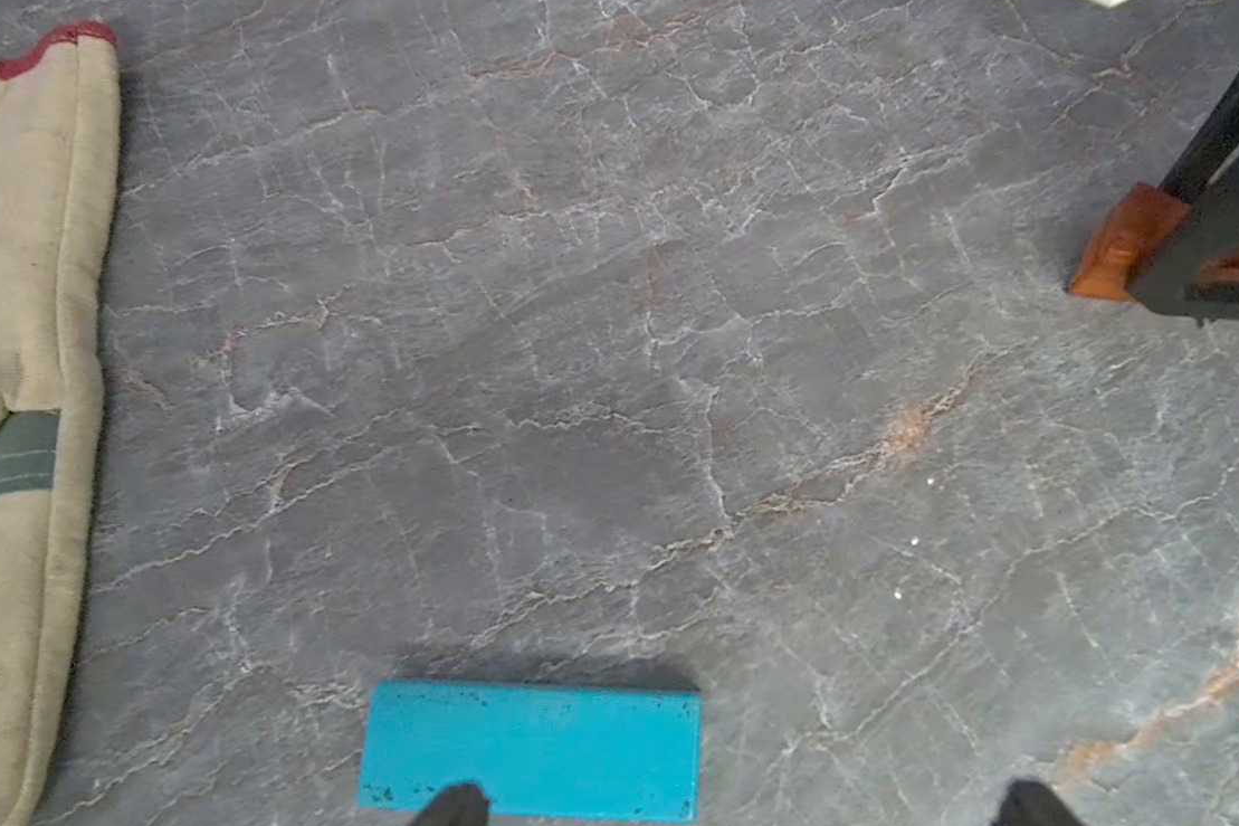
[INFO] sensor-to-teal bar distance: 20.2cm
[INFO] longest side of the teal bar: 9.0cm
